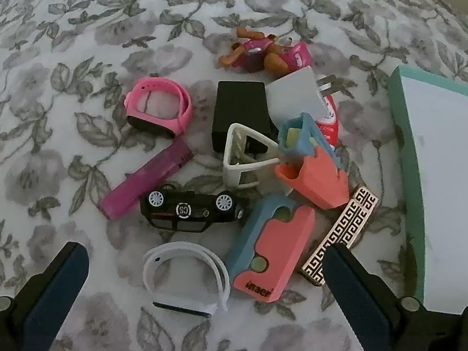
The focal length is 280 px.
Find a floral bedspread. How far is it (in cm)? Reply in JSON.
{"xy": [7, 143], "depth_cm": 24.0}
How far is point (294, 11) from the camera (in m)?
0.269
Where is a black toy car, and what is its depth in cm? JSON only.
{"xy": [168, 209], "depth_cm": 17.3}
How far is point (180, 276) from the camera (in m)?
0.182
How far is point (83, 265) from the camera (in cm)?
9.9
